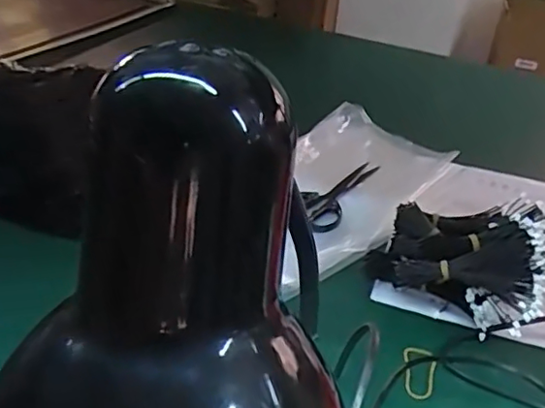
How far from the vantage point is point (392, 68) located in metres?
1.178

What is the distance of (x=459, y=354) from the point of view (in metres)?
0.497

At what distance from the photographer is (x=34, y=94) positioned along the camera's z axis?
1.929 feet

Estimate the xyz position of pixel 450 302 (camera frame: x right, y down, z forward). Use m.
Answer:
(0.163, 0.090, 0.537)

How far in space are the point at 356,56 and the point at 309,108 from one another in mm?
165

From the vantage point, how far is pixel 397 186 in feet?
2.290

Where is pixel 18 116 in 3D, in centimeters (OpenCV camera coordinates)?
(-24.5, -8.5, 57.5)

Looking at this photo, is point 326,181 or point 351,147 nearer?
point 326,181

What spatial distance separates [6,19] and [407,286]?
0.955 m

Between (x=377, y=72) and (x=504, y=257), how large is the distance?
2.491ft

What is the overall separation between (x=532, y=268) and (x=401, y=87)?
0.785 meters

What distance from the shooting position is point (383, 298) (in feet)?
1.815

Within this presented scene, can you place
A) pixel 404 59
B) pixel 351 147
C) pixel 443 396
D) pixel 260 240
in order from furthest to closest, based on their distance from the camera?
pixel 404 59
pixel 351 147
pixel 443 396
pixel 260 240

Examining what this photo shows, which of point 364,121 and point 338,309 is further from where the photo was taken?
point 364,121

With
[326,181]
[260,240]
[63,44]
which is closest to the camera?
[260,240]

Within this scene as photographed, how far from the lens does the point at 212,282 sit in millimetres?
165

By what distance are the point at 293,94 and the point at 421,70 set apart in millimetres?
270

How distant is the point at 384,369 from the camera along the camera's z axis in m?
0.478

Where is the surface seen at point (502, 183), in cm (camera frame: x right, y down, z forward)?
(28.4, -2.5, 71.6)

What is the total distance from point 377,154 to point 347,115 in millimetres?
80

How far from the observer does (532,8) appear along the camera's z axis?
1.760m

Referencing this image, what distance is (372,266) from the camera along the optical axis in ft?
1.840

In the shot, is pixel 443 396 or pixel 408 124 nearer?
pixel 443 396
